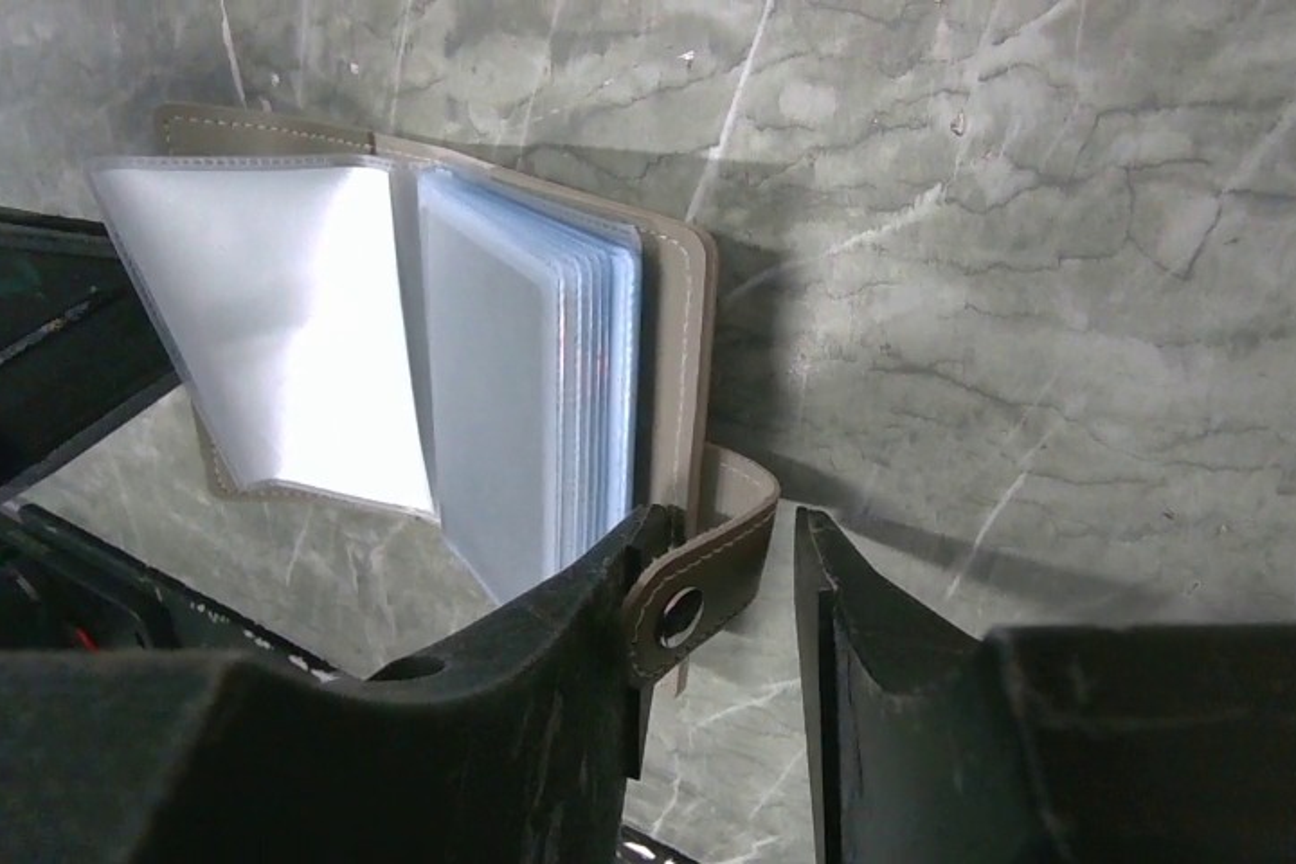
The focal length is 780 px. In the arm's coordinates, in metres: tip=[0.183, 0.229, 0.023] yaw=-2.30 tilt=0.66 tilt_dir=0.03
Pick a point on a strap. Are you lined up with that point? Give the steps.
Strap: at (722, 562)
Where the gripper would land, going straight down: (742, 516)
Error right in the image ≈ 0.009 m (measured in the arm's xy plane; from this camera angle, the point appears left of the landing spot)
Error up in the image ≈ 0.004 m
Image right, in the arm's axes = (cos(yaw), sin(yaw)) = (cos(-2.30), sin(-2.30)) = (-0.666, -0.746)
Image up, in the arm's axes = (-sin(yaw), cos(yaw)) = (0.746, -0.666)
Move = error right × image right + error up × image up = 0.009 × (-0.666, -0.746) + 0.004 × (0.746, -0.666) = (-0.003, -0.009) m
Target = tip + move = (0.183, 0.229) + (-0.003, -0.009) = (0.180, 0.220) m
Distance to move = √((-0.003)² + (-0.009)²) = 0.009 m
Lined up (within 0.02 m)? 0.009 < 0.02, so yes
